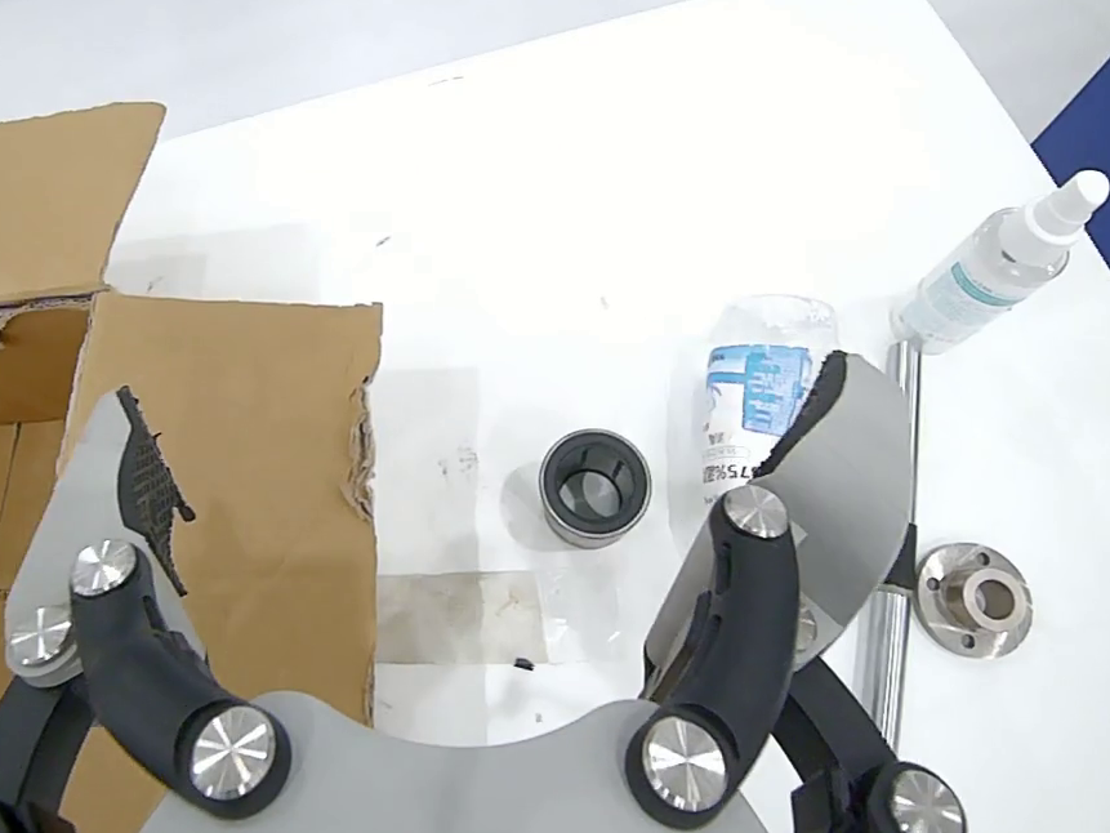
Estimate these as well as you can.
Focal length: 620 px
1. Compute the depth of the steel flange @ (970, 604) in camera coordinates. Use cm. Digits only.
29.1
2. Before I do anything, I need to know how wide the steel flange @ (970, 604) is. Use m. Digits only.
0.053
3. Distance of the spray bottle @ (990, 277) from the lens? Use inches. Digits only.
11.3
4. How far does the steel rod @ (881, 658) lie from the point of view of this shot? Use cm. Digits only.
30.0
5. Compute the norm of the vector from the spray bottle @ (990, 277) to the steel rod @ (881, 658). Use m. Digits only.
0.195
